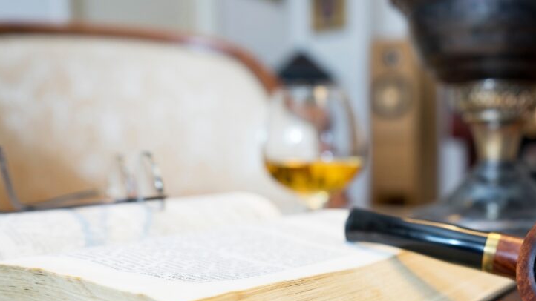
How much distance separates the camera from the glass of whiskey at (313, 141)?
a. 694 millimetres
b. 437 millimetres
a.
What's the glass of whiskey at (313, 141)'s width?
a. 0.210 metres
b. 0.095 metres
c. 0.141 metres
b.
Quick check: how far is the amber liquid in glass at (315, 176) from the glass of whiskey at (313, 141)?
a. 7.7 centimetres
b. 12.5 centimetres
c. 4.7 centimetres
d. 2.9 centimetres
c.
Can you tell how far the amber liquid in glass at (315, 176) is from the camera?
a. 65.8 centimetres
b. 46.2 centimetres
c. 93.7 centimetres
a.
